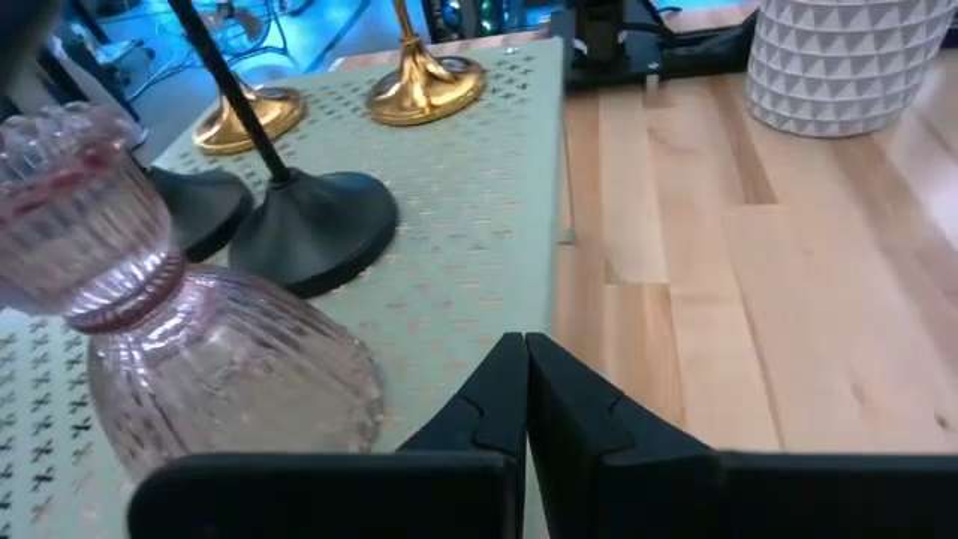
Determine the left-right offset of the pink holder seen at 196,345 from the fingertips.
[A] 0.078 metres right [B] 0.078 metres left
B
